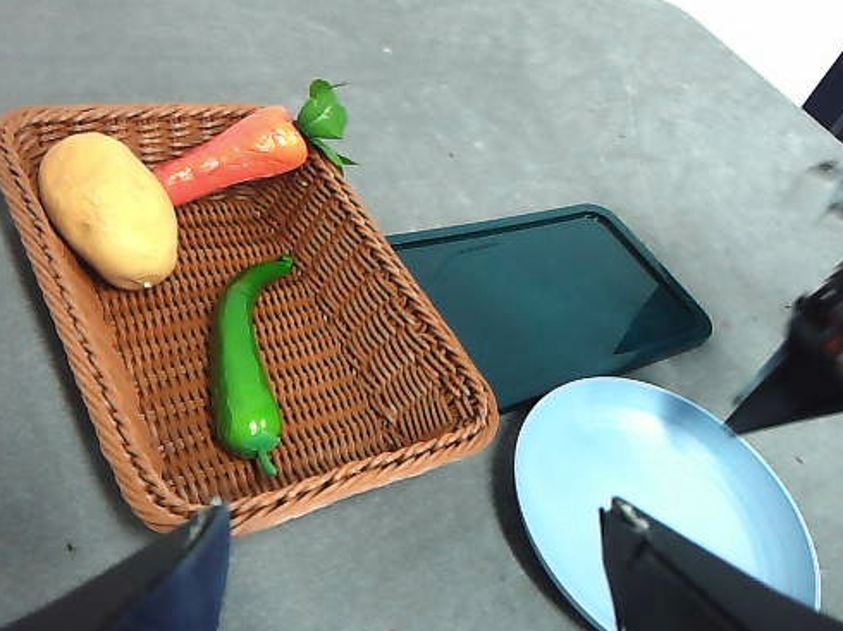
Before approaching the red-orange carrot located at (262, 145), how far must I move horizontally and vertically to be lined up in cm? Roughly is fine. left: 10 centimetres, up: 3 centimetres
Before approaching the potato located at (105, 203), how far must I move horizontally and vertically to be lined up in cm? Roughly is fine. left: 16 centimetres, up: 1 centimetre
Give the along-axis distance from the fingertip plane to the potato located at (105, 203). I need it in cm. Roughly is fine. 30 centimetres
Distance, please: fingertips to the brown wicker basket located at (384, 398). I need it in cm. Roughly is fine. 33 centimetres
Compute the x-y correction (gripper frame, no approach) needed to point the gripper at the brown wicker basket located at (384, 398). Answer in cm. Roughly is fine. left: 2 centimetres, down: 10 centimetres
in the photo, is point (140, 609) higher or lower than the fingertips lower
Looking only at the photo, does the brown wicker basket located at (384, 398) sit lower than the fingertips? no
